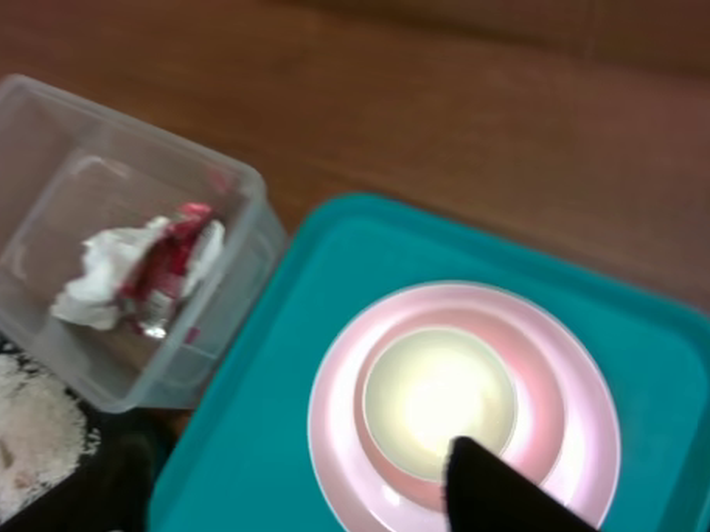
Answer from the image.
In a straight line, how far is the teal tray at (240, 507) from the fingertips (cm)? 29.5 cm
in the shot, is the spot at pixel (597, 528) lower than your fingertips Yes
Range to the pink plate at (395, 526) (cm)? 31.3 cm
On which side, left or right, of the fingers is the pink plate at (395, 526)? Right
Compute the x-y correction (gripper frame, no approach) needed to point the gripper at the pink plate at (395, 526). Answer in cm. 6.2 cm to the right, then 20.0 cm down
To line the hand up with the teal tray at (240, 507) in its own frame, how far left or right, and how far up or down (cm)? 4.1 cm to the left, then 22.6 cm down
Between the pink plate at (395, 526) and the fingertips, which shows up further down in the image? The pink plate at (395, 526)
